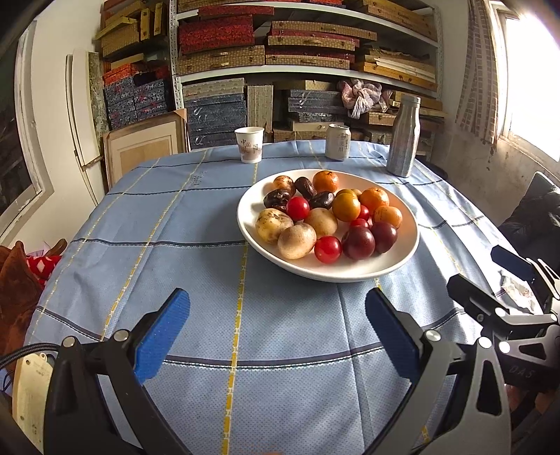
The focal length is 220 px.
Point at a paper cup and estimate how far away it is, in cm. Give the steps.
Pixel: (249, 144)
Edge pixels: (237, 145), (263, 145)
Size in pixels = 263 - 237 = 26 px
Actual size ~ 6.2 cm
Distance = focal length * actual size / size in pixels = 220 * 6.2 / 26 = 52.5 cm
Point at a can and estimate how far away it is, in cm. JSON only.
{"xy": [338, 141], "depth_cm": 49.4}
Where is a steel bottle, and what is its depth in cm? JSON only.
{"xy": [403, 135], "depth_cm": 41.2}
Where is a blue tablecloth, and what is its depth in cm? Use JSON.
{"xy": [175, 217], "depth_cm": 33.8}
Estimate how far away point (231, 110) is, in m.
1.182
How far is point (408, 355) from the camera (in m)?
0.060
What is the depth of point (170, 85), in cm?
104.4
